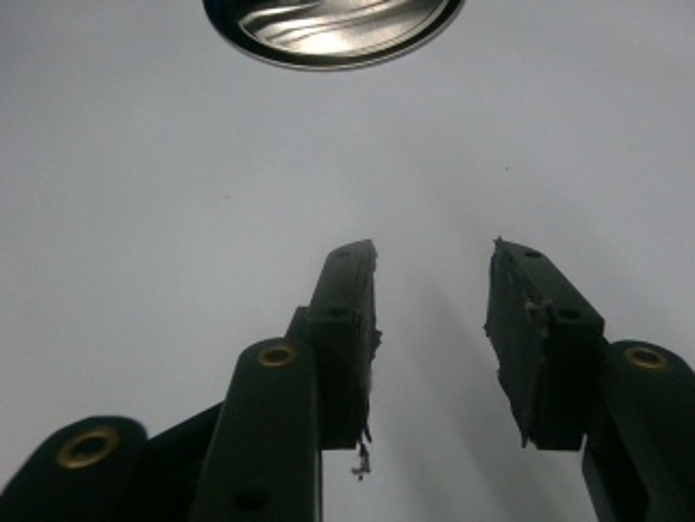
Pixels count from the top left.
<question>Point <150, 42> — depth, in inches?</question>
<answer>about 10.0 inches</answer>
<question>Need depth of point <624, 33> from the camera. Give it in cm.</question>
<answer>about 22.5 centimetres</answer>
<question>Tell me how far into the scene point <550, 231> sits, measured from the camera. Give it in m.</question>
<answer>about 0.184 metres</answer>
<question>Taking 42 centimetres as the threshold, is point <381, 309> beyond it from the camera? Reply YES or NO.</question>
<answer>NO</answer>
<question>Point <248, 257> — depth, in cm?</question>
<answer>about 19.3 centimetres</answer>
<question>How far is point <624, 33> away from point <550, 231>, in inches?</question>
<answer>about 4.9 inches</answer>
